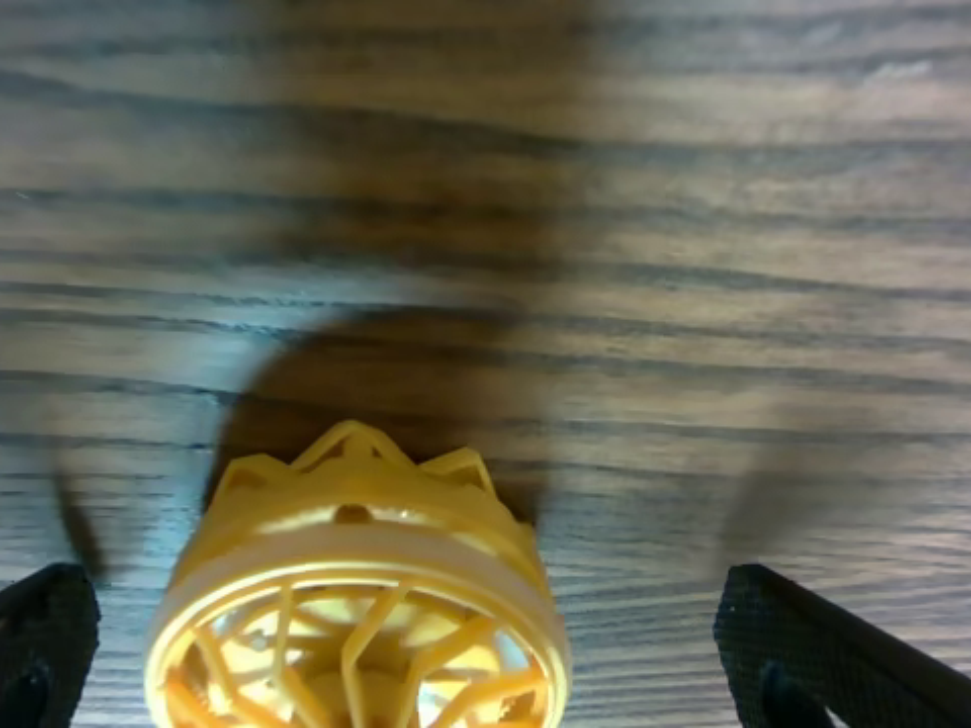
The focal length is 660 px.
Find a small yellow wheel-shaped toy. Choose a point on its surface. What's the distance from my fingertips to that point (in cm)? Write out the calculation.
Where the fingertips would meet: pixel (395, 602), depth: about 9.5 cm
Small yellow wheel-shaped toy: pixel (355, 615), depth: about 7.1 cm
Forward = object depth - fingertip depth = 7.1 - 9.5 = -2.4 cm
Right of the fingertips: about -0.4 cm
Down from the fingertips: about -0.7 cm
Straight-line distance = sqrt(forward^2 + right^2 + down^2) = sqrt((-2.4)^2 + (-0.4)^2 + (-0.7)^2) = 2.5 cm
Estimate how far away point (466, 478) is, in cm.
8.6
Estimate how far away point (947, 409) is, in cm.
8.8
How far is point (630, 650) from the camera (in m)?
0.11
